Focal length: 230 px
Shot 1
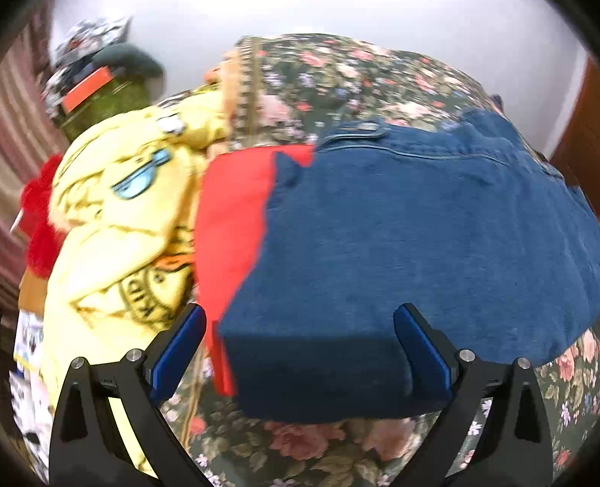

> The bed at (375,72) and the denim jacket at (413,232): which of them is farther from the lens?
Probably the bed.
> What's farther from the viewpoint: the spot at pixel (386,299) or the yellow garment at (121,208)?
The farther one is the yellow garment at (121,208).
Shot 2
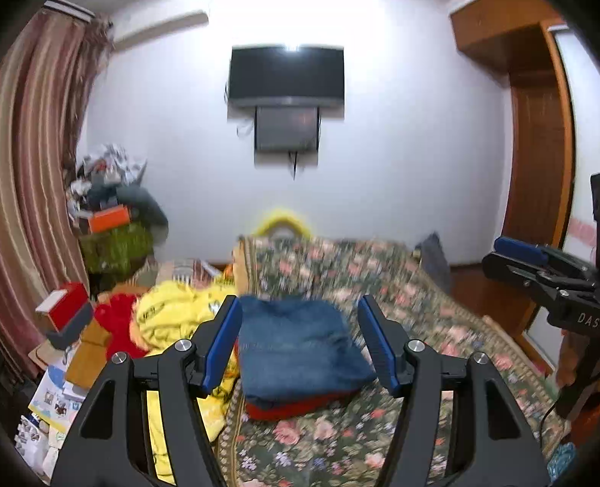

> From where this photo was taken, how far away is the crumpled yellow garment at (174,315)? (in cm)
It's roughly 49.0 centimetres from the lens.
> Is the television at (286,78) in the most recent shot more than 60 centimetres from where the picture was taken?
yes
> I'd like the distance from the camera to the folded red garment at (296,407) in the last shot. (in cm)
It's roughly 34.1 centimetres from the lens.
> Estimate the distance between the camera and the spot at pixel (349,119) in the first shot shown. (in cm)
It's 35.2 centimetres away.
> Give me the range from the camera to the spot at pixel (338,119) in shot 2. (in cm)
It's about 139.5 centimetres away.
